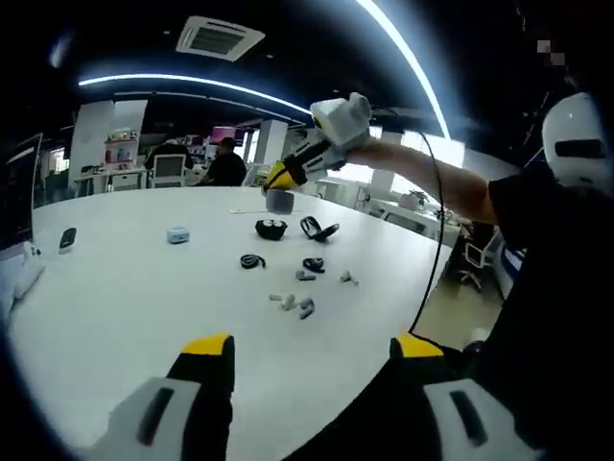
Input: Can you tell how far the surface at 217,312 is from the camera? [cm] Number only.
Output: 20.7
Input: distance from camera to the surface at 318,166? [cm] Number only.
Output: 28.5
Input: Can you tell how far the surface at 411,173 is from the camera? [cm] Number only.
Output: 30.9
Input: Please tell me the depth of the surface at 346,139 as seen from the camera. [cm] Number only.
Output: 25.2
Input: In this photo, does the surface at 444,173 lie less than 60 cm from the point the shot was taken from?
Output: yep
